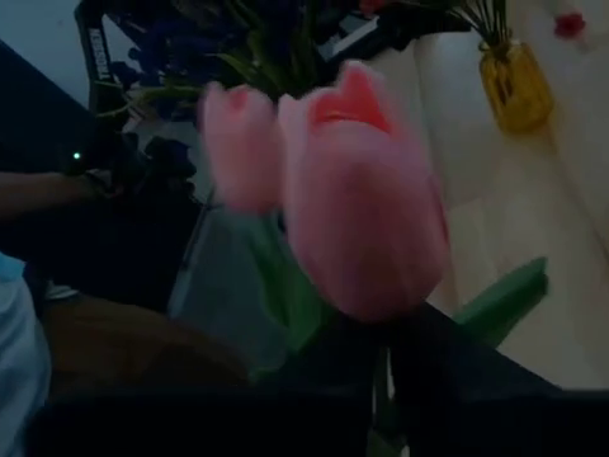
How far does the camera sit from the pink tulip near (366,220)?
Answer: Somewhere near 7.8 centimetres.
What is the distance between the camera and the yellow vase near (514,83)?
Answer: It's about 44.7 centimetres away.
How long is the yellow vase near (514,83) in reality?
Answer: It measures roughly 10.2 centimetres.
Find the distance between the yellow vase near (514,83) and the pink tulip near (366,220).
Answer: Best guess: 44.3 centimetres.
